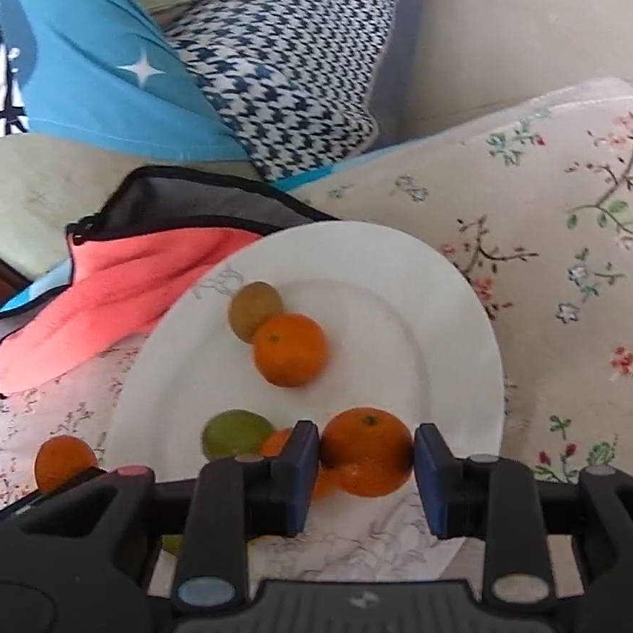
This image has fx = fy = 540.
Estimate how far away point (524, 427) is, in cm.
18.8
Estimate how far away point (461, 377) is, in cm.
19.7
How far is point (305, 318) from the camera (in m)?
0.229
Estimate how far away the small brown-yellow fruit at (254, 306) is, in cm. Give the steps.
True size ~ 2.8 cm
Endpoints: (231, 329), (274, 288)
Size in pixels = sqrt((274 - 231)**2 + (329 - 288)**2) = 59 px
Distance = focal length * true size / size in pixels = 540 * 2.8 / 59 = 25.6 cm
